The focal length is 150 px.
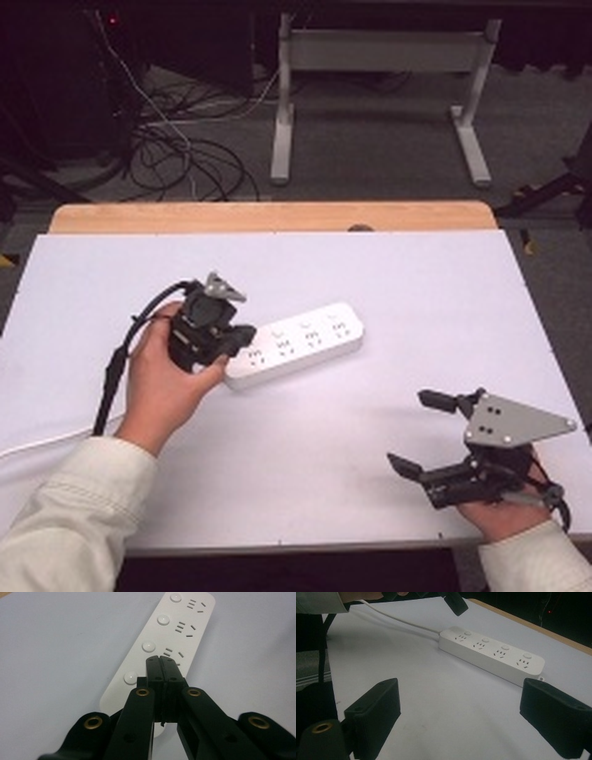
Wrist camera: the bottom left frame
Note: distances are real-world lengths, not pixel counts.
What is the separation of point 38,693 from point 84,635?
9.3 cm

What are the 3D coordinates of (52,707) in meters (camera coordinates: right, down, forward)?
(-0.110, 0.036, 0.172)

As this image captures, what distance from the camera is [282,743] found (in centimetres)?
5.1

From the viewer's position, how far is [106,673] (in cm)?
19.0

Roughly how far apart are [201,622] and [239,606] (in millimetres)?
107

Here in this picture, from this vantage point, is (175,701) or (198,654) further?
(198,654)

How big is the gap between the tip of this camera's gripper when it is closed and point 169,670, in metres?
0.018

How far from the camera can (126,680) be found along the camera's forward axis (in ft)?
0.508

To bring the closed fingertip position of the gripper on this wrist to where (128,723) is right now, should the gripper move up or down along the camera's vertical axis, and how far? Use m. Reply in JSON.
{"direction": "down", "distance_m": 0.016}

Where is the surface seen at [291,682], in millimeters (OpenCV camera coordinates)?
(187, 8, 196)

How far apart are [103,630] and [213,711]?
19.3 centimetres

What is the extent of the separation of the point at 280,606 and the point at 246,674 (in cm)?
14.7

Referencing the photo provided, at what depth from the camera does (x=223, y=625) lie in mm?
227

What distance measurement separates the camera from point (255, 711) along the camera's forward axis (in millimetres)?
180

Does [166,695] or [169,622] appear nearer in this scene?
[166,695]

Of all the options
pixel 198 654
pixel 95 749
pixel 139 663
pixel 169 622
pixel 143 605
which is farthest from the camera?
pixel 143 605

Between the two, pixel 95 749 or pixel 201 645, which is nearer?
pixel 95 749

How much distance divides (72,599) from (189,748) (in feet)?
0.860

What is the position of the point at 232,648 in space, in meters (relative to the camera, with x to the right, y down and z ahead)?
(0.118, -0.038, 0.212)

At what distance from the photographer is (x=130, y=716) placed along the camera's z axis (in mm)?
62

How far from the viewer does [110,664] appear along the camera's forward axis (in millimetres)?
195

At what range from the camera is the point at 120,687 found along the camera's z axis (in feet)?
0.502

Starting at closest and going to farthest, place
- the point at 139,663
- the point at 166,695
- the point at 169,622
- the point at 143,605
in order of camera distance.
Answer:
the point at 166,695
the point at 139,663
the point at 169,622
the point at 143,605

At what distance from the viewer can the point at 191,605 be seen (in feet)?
0.649

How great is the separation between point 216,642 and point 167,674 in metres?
0.159

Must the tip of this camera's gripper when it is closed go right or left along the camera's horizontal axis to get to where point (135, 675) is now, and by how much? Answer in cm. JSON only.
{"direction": "left", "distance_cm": 2.3}

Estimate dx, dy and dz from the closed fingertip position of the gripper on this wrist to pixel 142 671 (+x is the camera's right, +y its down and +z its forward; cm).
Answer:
(-1.6, -0.7, 4.9)
